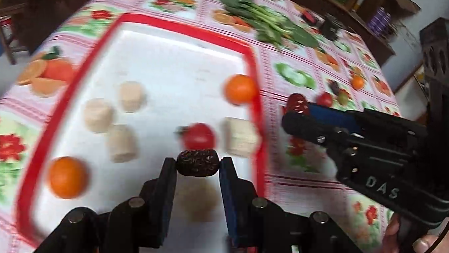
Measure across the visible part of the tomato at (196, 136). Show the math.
True span ≈ 2.9 cm
Edge pixels: (181, 137), (214, 135)
Apparent span = √((214 - 181)² + (137 - 135)²) = 33 px
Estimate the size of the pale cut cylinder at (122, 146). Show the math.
True span ≈ 3.3 cm
Edge pixels: (118, 124), (126, 161)
Apparent span = √((126 - 118)² + (161 - 124)²) = 38 px
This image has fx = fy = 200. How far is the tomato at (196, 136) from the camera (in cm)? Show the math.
Depth = focal length · true span / apparent span = 200 · 2.9 / 33 = 17.6 cm
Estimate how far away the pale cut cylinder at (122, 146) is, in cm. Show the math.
Depth = focal length · true span / apparent span = 200 · 3.3 / 38 = 17.4 cm
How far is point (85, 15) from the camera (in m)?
0.27
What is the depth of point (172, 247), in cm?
14.3
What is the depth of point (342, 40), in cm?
50.8
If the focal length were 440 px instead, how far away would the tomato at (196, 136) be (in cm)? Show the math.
Depth = focal length · true span / apparent span = 440 · 2.9 / 33 = 38.7 cm
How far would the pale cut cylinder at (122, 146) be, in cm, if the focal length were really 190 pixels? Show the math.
Depth = focal length · true span / apparent span = 190 · 3.3 / 38 = 16.5 cm
